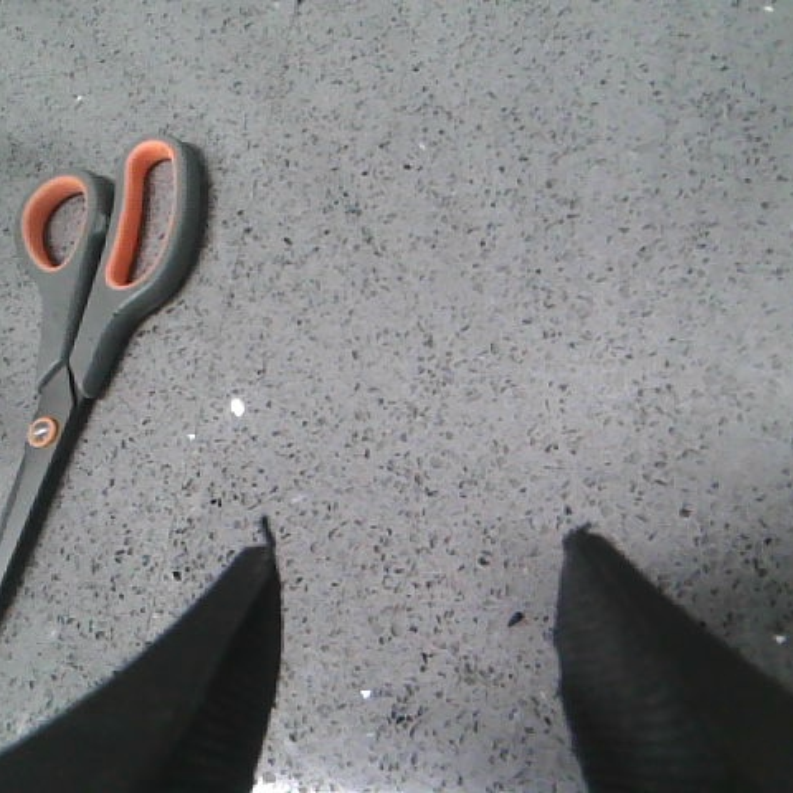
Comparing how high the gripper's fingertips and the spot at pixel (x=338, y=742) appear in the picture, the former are higher.
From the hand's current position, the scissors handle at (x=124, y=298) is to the left.
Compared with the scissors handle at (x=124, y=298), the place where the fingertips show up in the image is lower.
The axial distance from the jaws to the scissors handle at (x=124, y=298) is 181 millimetres.
